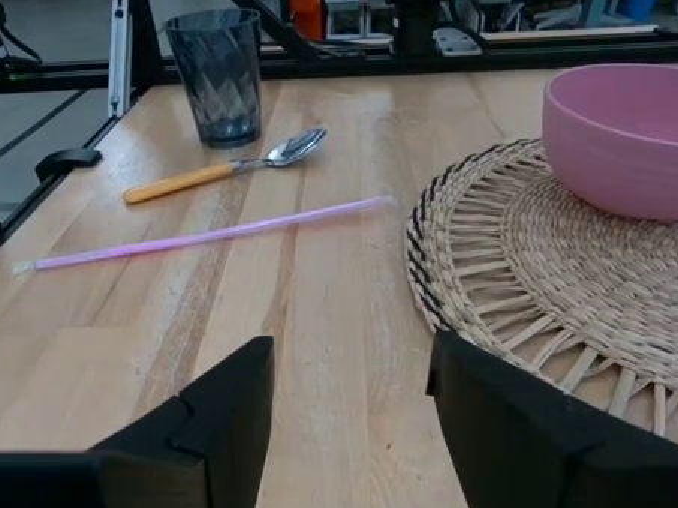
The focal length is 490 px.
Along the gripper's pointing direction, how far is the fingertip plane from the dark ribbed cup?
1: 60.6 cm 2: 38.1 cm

2

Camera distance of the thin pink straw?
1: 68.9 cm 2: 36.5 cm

2

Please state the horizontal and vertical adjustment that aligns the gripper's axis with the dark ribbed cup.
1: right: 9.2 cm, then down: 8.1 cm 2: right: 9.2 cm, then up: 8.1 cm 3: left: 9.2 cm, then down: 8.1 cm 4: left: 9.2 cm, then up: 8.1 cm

4

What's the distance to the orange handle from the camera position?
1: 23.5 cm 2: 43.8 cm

2

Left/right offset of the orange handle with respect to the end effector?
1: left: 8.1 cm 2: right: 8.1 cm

1

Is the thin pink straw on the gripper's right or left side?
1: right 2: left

2

